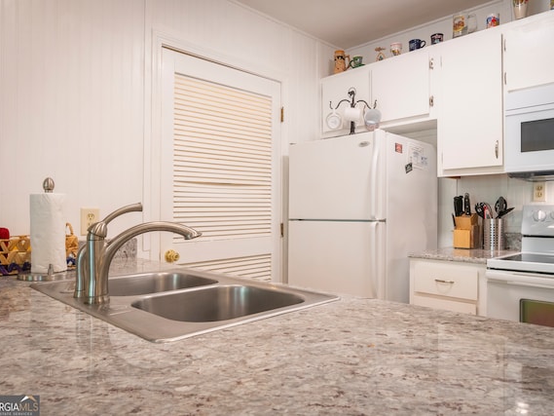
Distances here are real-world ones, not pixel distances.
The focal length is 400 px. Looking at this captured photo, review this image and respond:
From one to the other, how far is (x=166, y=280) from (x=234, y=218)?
41.9 inches

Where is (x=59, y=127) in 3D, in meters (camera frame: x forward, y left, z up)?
(1.89, 1.00, 0.37)

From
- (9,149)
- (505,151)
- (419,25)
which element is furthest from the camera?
(419,25)

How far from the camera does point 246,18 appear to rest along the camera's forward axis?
8.88 ft

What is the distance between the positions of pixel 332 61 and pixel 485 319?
2.88 metres

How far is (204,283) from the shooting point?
1.48 meters

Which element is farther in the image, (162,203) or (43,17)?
(162,203)

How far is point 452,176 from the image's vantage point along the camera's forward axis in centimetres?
254

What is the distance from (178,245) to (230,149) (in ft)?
2.34

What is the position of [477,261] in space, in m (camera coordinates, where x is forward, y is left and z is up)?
(2.09, -1.05, -0.28)

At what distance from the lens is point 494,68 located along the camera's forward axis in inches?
89.4

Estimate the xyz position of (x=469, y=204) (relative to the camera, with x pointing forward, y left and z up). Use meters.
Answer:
(2.67, -1.29, 0.03)

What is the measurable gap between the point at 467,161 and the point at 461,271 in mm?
676

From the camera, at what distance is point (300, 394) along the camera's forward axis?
1.70ft

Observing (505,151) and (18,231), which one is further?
(505,151)

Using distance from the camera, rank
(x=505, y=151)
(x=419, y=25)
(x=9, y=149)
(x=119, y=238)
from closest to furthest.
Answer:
(x=119, y=238), (x=9, y=149), (x=505, y=151), (x=419, y=25)

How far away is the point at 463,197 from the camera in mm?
2726

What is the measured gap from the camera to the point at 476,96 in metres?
2.34

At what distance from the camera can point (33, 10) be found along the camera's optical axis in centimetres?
182

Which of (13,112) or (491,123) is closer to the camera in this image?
(13,112)

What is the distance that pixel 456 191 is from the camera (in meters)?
2.80

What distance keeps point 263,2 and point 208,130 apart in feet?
3.06

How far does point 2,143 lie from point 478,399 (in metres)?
1.93
